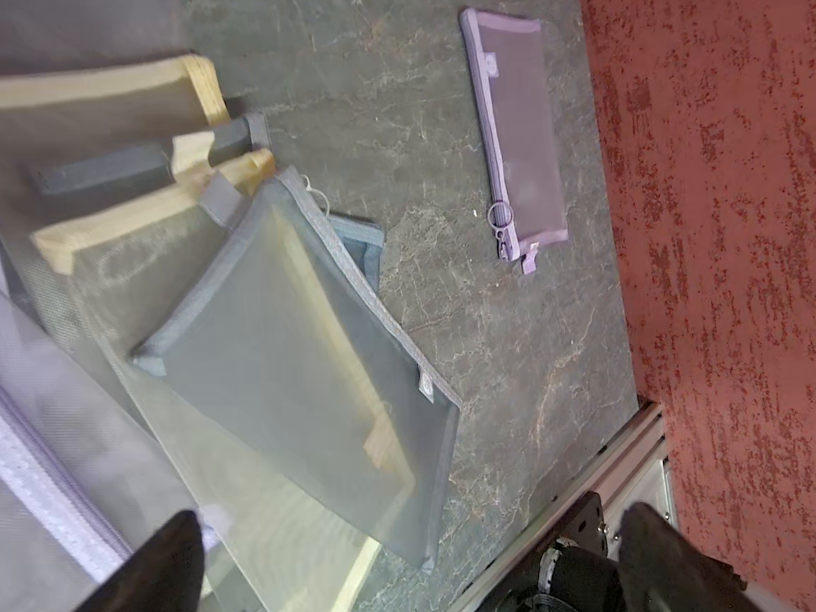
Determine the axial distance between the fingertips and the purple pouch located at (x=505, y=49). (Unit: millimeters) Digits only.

429

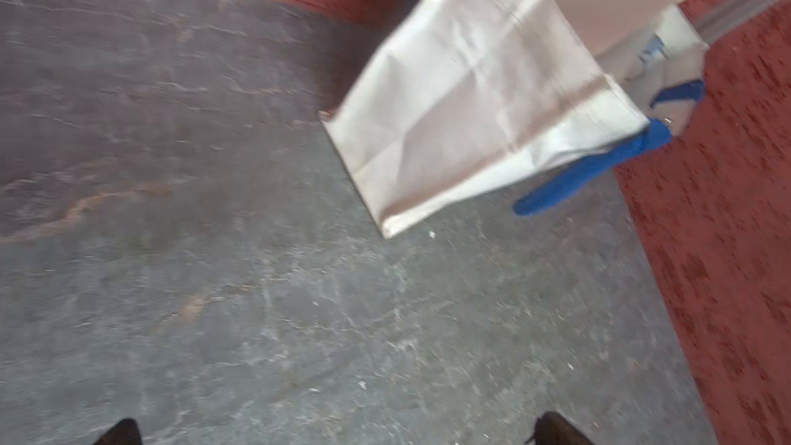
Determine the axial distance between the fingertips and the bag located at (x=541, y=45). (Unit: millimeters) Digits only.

227

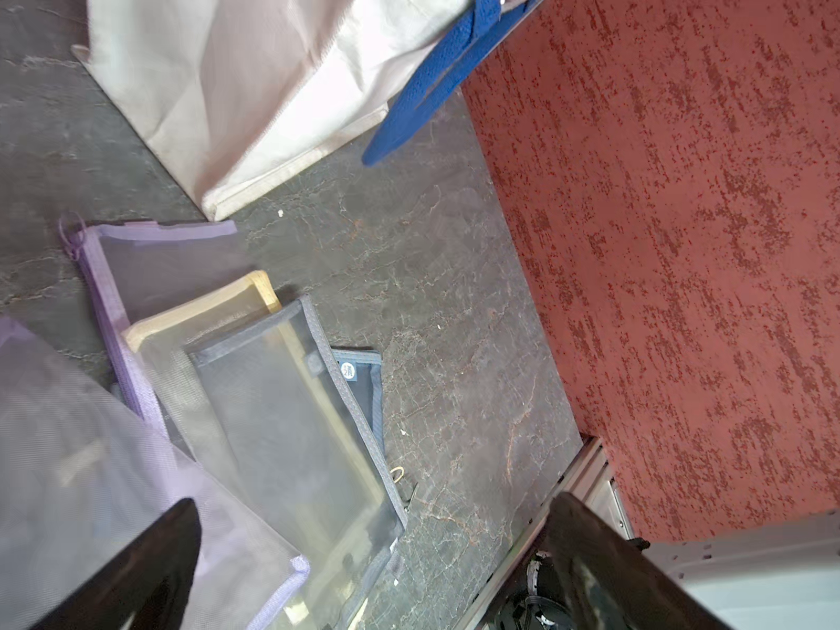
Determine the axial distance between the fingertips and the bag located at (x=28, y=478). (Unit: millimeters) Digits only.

77

